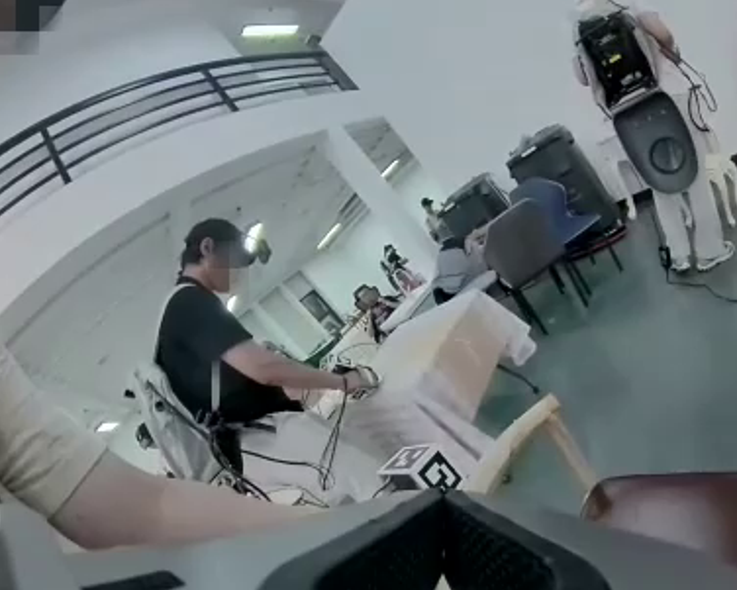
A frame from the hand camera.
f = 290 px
Looking at this photo, what's the depth of pixel [702, 404]?
(a) 87 cm (b) 34 cm (c) 21 cm (d) 54 cm
Answer: d
Estimate, in the real 3D scene, the distance from pixel [492, 126] to pixel [275, 112].
(a) 203 cm (b) 369 cm
Answer: a
how far away is pixel [469, 242] from the camera in this shot
(a) 220 cm (b) 483 cm
Answer: a
Need the closer of pixel [275, 112] and pixel [381, 79] to the camera.
(a) pixel [381, 79] (b) pixel [275, 112]
Answer: b
Has pixel [357, 167] got more than 500 cm of space between it and the camera?
(a) No (b) Yes
Answer: a
